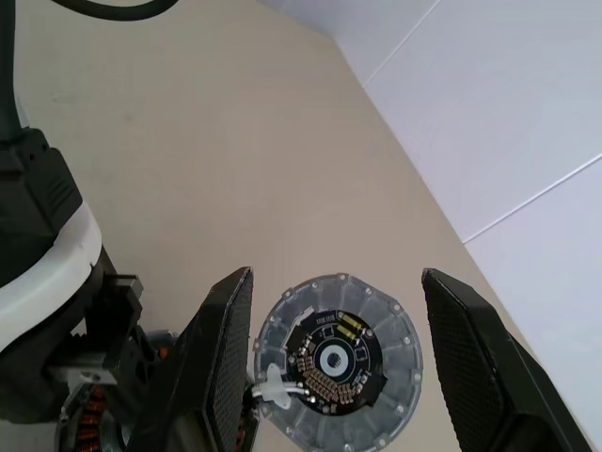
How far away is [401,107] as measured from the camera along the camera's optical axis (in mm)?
774

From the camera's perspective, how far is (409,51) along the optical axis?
757mm

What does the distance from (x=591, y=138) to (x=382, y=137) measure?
13.08 inches

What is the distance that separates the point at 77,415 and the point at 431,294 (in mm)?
172

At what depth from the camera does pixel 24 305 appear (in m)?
0.095

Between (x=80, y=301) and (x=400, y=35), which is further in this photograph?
(x=400, y=35)

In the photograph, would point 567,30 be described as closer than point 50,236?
No

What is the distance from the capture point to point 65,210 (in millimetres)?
106

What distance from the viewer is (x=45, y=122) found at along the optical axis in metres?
0.287

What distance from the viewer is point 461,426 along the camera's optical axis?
77mm

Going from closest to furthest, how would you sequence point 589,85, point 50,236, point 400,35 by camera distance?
point 50,236, point 589,85, point 400,35

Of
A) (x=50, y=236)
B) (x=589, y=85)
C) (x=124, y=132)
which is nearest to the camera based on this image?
(x=50, y=236)

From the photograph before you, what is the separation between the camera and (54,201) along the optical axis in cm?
10.0

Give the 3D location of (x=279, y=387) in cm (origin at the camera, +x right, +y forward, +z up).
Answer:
(-0.6, 14.0, -6.3)

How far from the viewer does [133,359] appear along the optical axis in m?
0.132

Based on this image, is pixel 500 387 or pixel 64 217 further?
pixel 64 217

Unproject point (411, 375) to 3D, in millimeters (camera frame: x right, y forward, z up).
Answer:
(42, 135, -56)

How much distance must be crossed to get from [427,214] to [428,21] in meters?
0.388

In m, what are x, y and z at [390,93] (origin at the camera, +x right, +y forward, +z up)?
(0.204, 0.793, 0.276)

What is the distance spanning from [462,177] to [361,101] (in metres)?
0.271

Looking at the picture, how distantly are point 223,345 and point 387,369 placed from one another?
0.086 metres

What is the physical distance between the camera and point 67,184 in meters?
0.104

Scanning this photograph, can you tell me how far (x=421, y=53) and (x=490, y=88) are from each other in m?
0.169
